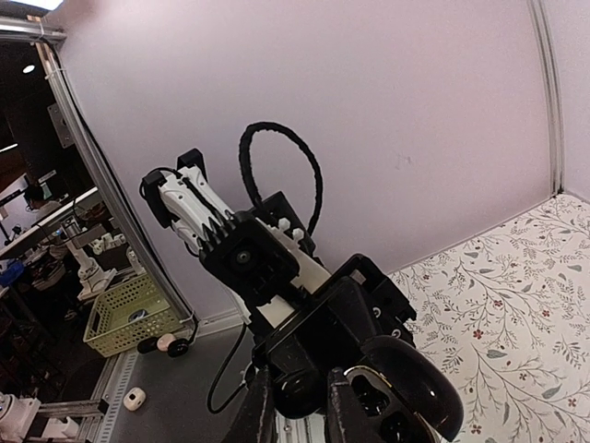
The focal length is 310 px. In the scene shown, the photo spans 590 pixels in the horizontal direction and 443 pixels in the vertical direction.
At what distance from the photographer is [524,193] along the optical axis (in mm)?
668

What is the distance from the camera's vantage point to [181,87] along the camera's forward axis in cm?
50.9

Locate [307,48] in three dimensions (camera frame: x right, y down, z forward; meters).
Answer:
(0.020, -0.305, 0.507)

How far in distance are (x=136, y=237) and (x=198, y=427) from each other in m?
0.385

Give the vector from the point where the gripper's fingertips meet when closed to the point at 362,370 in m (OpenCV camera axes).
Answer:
(0.025, 0.008, 0.021)

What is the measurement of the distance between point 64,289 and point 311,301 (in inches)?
122.86

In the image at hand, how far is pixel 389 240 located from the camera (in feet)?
2.223

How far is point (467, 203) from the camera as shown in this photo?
66.1 centimetres

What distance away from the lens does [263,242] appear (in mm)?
157

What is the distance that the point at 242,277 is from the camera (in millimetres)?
161

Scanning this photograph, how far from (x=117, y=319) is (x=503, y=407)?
97.1 cm

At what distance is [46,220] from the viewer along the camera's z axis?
1.929ft

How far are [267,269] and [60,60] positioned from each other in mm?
634

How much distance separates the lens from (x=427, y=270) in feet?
1.964

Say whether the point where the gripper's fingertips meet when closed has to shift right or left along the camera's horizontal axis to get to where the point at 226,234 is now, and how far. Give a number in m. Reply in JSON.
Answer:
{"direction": "left", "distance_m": 0.035}

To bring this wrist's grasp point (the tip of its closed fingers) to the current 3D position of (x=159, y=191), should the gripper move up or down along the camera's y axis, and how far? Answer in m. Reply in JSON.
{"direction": "up", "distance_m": 0.090}

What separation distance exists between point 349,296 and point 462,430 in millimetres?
326

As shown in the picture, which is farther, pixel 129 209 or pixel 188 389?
pixel 129 209

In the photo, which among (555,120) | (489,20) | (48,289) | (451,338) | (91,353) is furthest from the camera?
(48,289)

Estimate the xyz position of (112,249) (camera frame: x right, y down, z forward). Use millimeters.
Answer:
(-688, 113, 1036)

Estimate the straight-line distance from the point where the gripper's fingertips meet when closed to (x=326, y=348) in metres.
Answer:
0.075

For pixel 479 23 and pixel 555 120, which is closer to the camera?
pixel 479 23

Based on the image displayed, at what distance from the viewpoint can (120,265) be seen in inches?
42.82

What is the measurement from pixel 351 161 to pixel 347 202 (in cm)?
8.6

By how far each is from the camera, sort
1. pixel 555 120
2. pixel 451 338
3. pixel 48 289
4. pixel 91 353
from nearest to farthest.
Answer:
1. pixel 451 338
2. pixel 555 120
3. pixel 91 353
4. pixel 48 289

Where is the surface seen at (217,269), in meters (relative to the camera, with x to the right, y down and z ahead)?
(-0.040, 0.025, 0.153)

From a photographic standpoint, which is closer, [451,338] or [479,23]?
[451,338]
